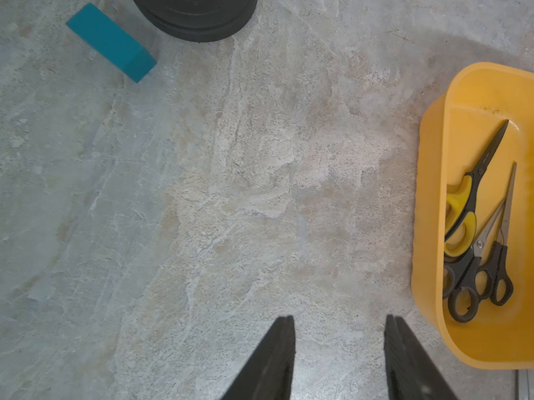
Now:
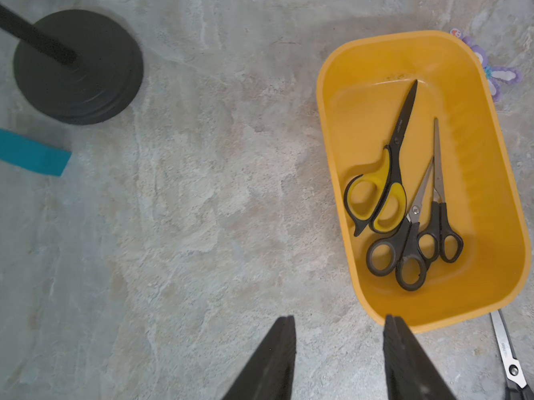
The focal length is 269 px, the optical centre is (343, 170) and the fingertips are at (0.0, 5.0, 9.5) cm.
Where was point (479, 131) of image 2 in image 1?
out of view
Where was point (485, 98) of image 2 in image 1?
out of view
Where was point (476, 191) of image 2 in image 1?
out of view
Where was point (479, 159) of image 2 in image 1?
out of view
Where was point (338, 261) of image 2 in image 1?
[396, 270]
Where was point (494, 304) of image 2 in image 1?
[532, 362]
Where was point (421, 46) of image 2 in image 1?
[533, 90]
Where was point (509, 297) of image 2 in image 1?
out of view
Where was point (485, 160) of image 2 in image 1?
out of view
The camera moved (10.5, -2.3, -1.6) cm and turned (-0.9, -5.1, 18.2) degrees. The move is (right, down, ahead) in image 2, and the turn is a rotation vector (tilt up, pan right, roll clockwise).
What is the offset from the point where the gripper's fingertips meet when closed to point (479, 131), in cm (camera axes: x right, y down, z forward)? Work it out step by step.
Same point in image 1: out of view, so can't triangulate
Depth by eye ≈ 26.8 cm
Right of the camera ≈ 13.6 cm
Down from the camera ≈ -3.7 cm
Offset = (right, down, depth) - fingertips = (13.6, -3.7, 26.8) - (0.0, 5.0, 9.5) = (13.6, -8.7, 17.3) cm
Between the fingers? no
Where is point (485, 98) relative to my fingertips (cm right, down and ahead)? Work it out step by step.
Same point in image 1: out of view, so can't triangulate
Depth by eye ≈ 25.5 cm
Right of the camera ≈ 13.5 cm
Down from the camera ≈ -6.4 cm
Offset = (right, down, depth) - fingertips = (13.5, -6.4, 25.5) - (0.0, 5.0, 9.5) = (13.5, -11.4, 16.0) cm
Between the fingers? no
